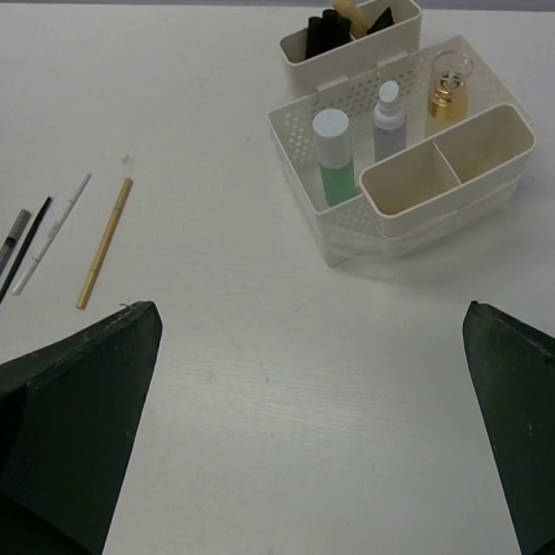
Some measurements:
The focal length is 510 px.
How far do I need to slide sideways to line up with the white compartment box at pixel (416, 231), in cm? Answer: right: 8.4
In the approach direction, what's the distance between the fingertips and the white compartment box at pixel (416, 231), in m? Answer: 0.188
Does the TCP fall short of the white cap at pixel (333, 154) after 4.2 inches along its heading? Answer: yes
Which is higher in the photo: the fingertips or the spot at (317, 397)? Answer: the fingertips
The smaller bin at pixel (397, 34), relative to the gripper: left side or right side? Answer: right
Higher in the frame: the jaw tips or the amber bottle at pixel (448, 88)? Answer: the amber bottle at pixel (448, 88)
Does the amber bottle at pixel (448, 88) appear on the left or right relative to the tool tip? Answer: right
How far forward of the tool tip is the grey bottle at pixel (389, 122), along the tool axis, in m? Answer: 0.295
